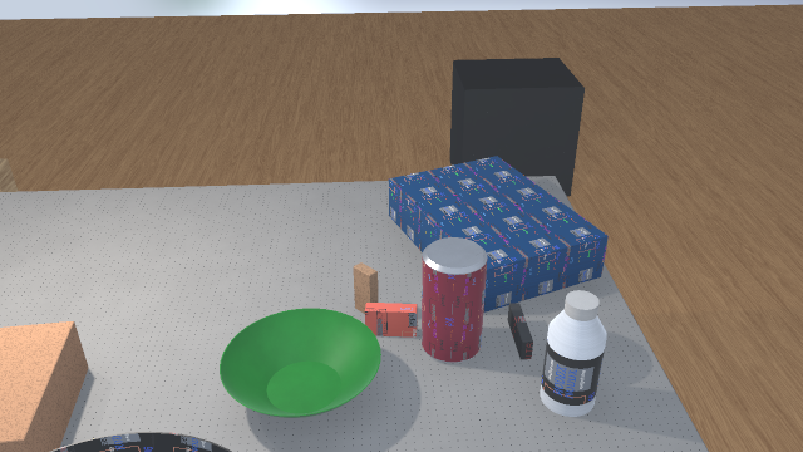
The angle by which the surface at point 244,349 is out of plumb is 44°.
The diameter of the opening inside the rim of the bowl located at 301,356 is 15.6 cm.
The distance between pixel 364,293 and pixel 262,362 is 14.2 cm.
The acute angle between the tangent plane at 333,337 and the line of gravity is 47°.
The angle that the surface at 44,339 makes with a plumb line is 90°.
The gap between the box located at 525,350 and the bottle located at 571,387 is 3.5 cm.
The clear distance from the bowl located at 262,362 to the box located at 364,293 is 5.1 cm.
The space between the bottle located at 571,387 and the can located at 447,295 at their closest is 7.7 cm.
